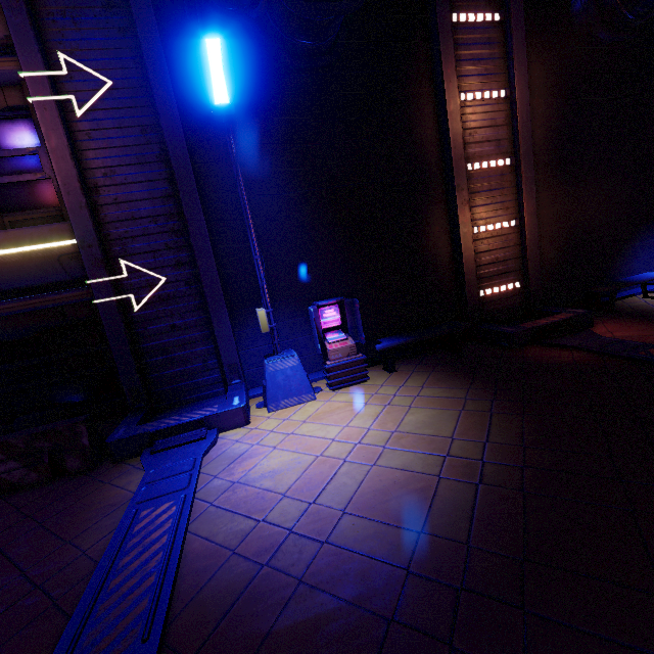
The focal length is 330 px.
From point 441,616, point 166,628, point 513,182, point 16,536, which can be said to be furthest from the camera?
point 513,182

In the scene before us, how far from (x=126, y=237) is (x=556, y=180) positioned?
38.1 ft

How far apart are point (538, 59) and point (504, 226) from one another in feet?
15.1

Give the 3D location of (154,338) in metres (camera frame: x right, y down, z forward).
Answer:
(-3.87, 0.26, 7.34)

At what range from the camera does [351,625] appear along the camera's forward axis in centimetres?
256

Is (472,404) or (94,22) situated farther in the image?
(94,22)

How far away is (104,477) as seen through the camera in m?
5.49

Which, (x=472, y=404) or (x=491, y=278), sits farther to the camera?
(x=491, y=278)

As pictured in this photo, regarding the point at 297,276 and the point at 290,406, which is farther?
the point at 297,276

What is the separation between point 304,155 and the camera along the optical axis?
7.80m

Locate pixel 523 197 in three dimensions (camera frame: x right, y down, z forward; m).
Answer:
(5.41, -3.55, 8.99)

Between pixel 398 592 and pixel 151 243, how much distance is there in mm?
7371

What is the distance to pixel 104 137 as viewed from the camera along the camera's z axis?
21.7 ft

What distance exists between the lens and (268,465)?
4.95 m

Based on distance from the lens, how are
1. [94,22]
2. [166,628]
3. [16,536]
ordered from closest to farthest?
[166,628], [16,536], [94,22]

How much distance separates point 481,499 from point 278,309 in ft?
19.3

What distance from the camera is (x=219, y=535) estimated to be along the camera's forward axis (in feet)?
12.3

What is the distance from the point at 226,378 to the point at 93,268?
3548mm

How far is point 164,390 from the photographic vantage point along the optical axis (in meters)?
7.54

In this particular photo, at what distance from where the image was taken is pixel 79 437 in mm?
5879

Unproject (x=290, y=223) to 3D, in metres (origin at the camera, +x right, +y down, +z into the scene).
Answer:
(-0.88, -2.52, 7.93)

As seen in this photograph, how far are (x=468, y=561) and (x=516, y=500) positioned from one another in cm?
97

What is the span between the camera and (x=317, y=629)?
258cm
